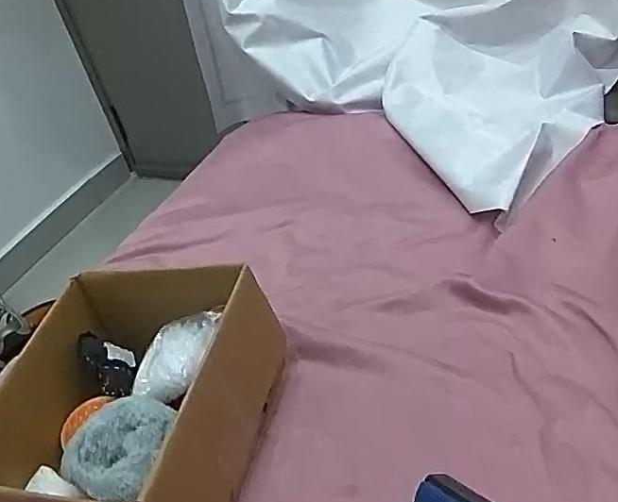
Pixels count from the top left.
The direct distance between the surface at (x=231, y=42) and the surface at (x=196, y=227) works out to 274 mm.
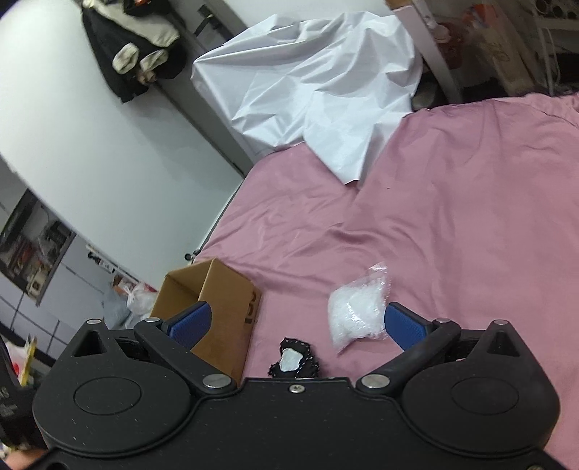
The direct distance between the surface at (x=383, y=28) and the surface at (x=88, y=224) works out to 1424 mm.
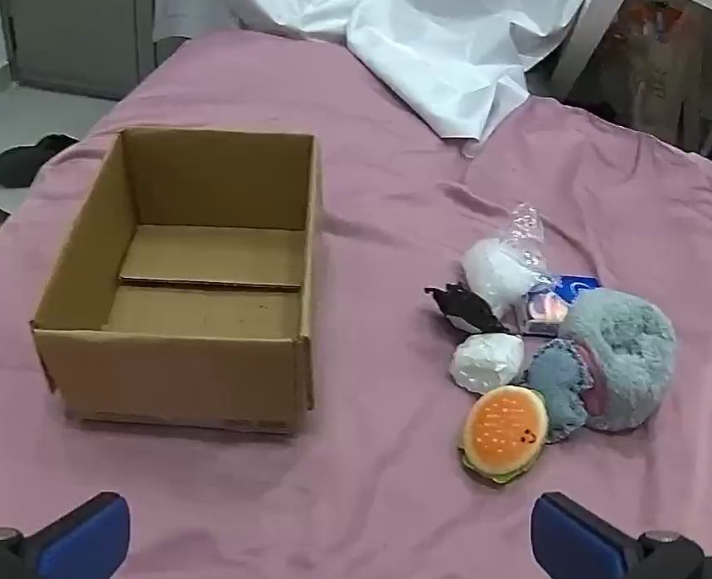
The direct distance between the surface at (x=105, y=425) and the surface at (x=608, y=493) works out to 322 mm.
